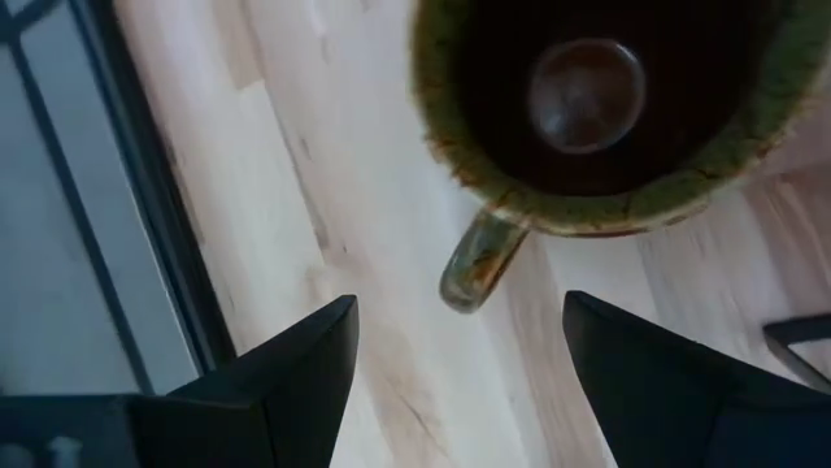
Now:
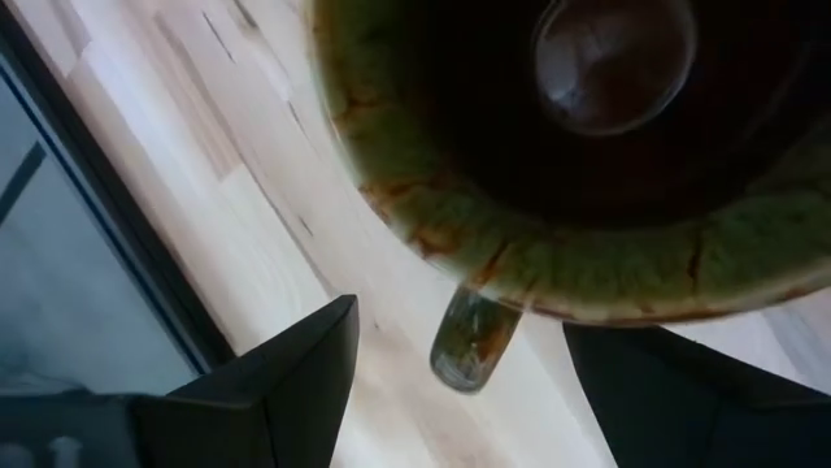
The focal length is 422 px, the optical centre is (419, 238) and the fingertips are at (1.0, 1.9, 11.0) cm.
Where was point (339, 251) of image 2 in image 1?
[329, 177]
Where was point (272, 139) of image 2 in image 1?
[296, 66]
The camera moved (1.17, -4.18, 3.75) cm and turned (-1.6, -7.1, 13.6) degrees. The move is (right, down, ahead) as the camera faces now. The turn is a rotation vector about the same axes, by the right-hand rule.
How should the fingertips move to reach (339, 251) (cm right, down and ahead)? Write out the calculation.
Match in image 1: (329, 177)
Lens distortion: small
With the camera's turn undone = (329, 177) rotated by (1.6, 7.1, -13.6) degrees = (369, 183)
Disparity in y = 183 - 251 = -68 px
Pixels from centre = 183 - 238 = -55 px
Depth = (focal length · move down - pixels from centre · move ahead) / disparity = (422 · (-4.18) - (-55) · 3.75) / (-68) = (-1763.96 - (-206.25)) / (-68) = -1557.71 / (-68) = 22.9 cm
Right of the camera = (x - centre x) · depth / focal length = (339 - 419) · 22.9 / 422 = -4.3 cm
Down from the camera = (y - centre y) · depth / focal length = (251 - 238) · 22.9 / 422 = 0.7 cm
From the fingertips = (right, down, depth) - fingertips = (-4.3, 0.7, 22.9) - (1.0, 1.9, 11.0) = (-5.3, -1.2, 11.9) cm
Would the fingertips close on that exact spot? no
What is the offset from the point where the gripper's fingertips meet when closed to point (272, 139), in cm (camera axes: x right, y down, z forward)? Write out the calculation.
Match in image 1: (296, 66)
Lens distortion: small
With the camera's turn undone = (296, 66) rotated by (1.6, 7.1, -13.6) degrees = (313, 85)
Disparity in y = 85 - 139 = -54 px
Pixels from centre = 85 - 238 = -153 px
Depth = (focal length · move down - pixels from centre · move ahead) / disparity = (422 · (-4.18) - (-153) · 3.75) / (-54) = (-1763.96 - (-573.75)) / (-54) = -1190.21 / (-54) = 22.0 cm
Right of the camera = (x - centre x) · depth / focal length = (272 - 419) · 22.0 / 422 = -7.7 cm
Down from the camera = (y - centre y) · depth / focal length = (139 - 238) · 22.0 / 422 = -5.2 cm
From the fingertips = (right, down, depth) - fingertips = (-7.7, -5.2, 22.0) - (1.0, 1.9, 11.0) = (-8.7, -7.1, 11.0) cm
Would the fingertips close on that exact spot? no
